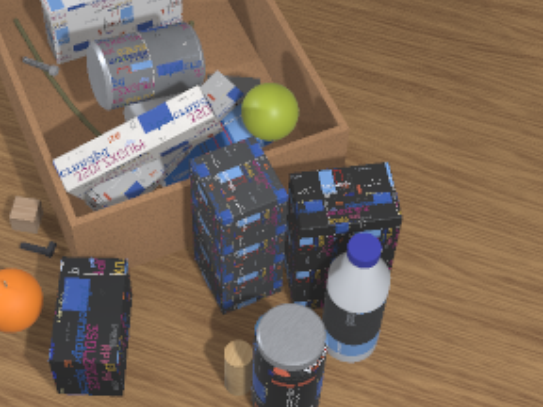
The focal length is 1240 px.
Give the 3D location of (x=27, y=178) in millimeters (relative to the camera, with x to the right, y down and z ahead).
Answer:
(-273, -28, 1372)

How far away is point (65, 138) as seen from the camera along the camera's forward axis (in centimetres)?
139.8

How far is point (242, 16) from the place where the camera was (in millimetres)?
1474

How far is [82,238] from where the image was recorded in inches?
48.29

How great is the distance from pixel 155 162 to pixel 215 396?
0.246 metres

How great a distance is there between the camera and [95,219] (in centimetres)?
120.9

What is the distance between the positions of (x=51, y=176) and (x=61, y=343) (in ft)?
0.560

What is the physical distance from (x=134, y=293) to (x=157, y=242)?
5.9cm

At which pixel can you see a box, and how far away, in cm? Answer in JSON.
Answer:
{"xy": [334, 223], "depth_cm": 115.7}

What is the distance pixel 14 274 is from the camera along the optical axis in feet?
4.079

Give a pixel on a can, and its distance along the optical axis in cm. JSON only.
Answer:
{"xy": [146, 65], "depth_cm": 127.0}

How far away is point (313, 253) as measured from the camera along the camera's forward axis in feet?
3.921

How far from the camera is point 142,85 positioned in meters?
1.275

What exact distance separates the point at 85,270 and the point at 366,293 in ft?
0.919

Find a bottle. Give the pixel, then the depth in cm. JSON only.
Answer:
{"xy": [355, 298], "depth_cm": 115.6}

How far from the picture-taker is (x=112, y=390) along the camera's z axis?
1227 millimetres

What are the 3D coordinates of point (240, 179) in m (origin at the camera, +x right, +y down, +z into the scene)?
(-0.029, -0.022, 1.153)
